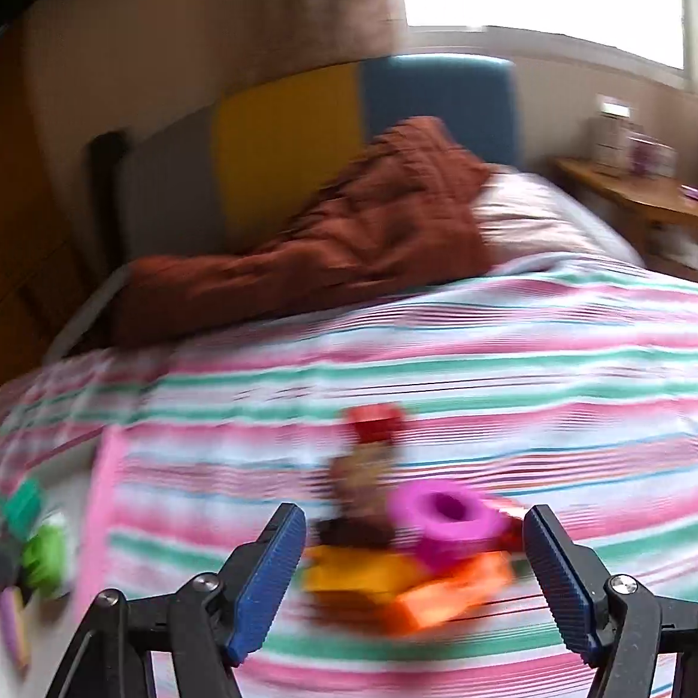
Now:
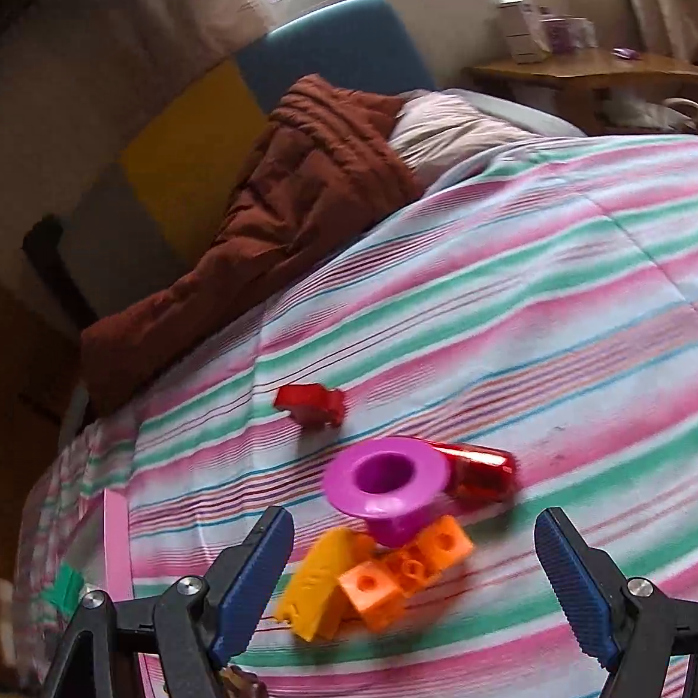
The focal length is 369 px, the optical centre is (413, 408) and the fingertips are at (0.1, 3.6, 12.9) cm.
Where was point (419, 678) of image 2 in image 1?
[430, 685]
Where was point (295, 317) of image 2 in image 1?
[364, 338]
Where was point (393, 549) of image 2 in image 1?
[435, 572]
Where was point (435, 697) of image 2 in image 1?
out of view
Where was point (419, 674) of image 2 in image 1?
[430, 681]
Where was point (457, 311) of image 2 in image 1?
[515, 387]
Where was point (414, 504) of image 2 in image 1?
[462, 539]
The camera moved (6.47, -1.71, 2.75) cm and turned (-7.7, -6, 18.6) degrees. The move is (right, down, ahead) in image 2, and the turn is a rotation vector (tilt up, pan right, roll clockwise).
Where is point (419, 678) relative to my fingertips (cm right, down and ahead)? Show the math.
Same point in image 1: (430, 685)
Lens distortion: too large to triangulate
Depth by eye ≈ 14.1 cm
Right of the camera ≈ 0.3 cm
Down from the camera ≈ 12.9 cm
From the fingertips = (right, down, depth) - fingertips = (0.3, 12.9, 14.1) - (0.1, 3.6, 12.9) = (0.2, 9.3, 1.2) cm
Would the fingertips close on that exact spot? no
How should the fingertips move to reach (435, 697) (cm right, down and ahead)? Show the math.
Same point in image 1: out of view, so can't triangulate
Depth by eye ≈ 13.3 cm
Right of the camera ≈ 1.1 cm
Down from the camera ≈ 13.5 cm
From the fingertips = (right, down, depth) - fingertips = (1.1, 13.5, 13.3) - (0.1, 3.6, 12.9) = (1.0, 9.9, 0.4) cm
Would the fingertips close on that exact spot? no
